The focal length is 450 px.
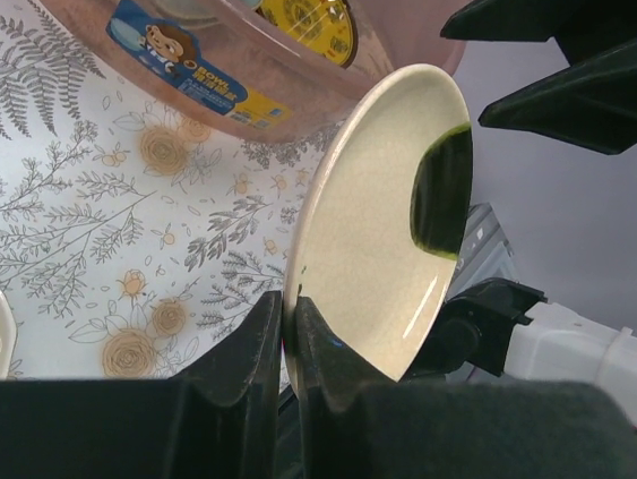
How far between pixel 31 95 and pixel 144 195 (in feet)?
0.350

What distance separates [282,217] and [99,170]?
0.565 feet

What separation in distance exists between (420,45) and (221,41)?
10.56 inches

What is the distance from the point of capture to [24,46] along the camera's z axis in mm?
319

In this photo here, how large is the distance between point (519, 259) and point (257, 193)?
0.464m

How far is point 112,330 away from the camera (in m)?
0.315

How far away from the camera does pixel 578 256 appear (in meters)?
0.640

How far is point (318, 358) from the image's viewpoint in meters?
0.090

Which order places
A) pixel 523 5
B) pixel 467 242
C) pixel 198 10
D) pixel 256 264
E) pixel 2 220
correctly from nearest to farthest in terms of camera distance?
pixel 523 5 < pixel 198 10 < pixel 2 220 < pixel 256 264 < pixel 467 242

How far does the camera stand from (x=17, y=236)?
29.0cm

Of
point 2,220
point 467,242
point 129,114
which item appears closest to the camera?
point 2,220

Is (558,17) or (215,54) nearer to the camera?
(558,17)

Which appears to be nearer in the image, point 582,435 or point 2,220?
point 582,435

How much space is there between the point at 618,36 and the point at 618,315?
53.8 centimetres

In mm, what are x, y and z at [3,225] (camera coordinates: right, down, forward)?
(-213, -9, 285)

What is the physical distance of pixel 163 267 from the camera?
13.78 inches

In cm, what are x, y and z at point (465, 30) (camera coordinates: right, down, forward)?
(7.5, -10.6, 23.2)

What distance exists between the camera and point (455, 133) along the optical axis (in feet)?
0.703

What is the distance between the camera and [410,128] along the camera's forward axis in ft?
0.642

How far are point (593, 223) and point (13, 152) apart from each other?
0.657 meters

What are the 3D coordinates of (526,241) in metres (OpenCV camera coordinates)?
(0.309, 0.004, 0.677)

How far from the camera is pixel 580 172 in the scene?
23.10 inches

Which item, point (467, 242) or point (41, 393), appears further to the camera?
point (467, 242)
